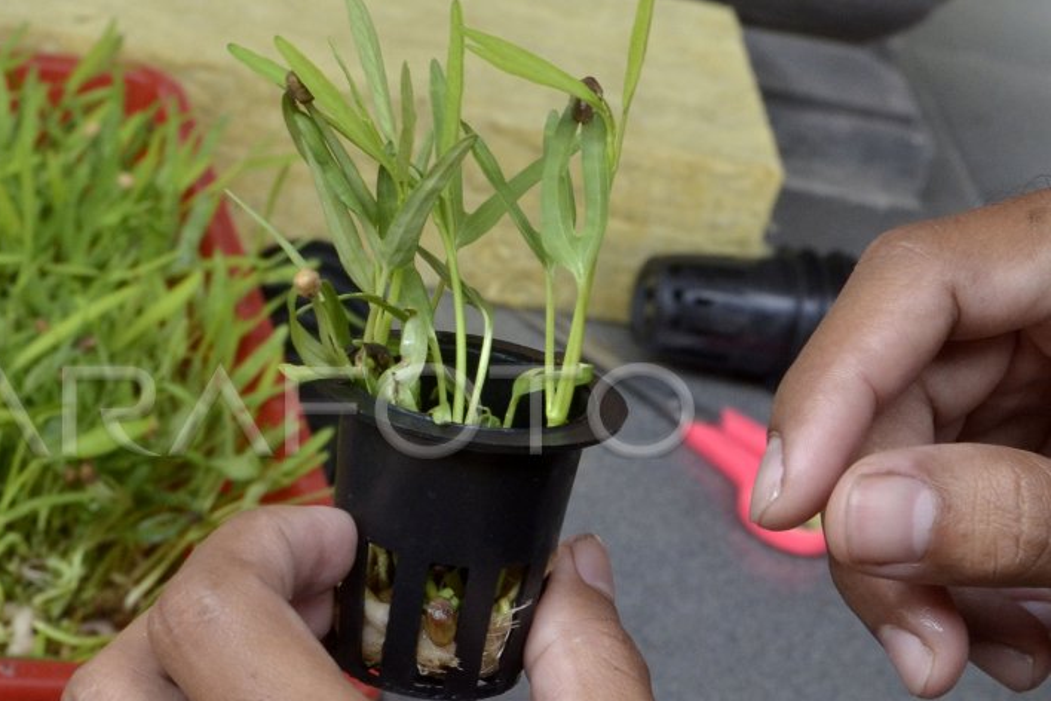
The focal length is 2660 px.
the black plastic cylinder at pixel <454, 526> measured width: 41 mm
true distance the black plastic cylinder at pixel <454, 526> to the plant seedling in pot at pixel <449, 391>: 27 mm
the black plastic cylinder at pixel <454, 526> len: 68 mm
